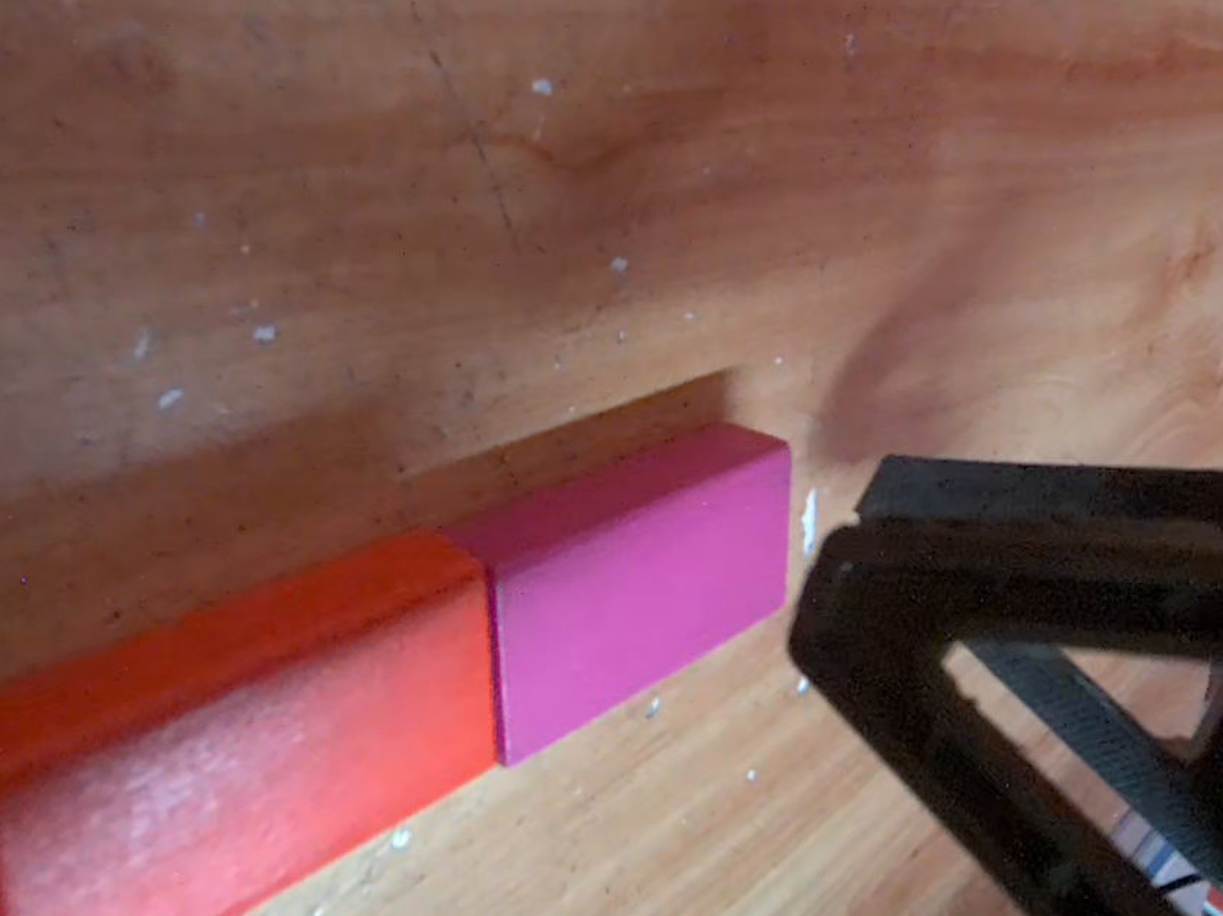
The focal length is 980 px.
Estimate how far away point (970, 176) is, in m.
0.20
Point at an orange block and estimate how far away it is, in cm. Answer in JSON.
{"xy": [171, 773], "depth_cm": 9.8}
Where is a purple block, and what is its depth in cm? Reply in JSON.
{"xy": [639, 560], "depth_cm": 13.6}
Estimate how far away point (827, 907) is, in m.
0.23
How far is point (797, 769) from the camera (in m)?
0.21
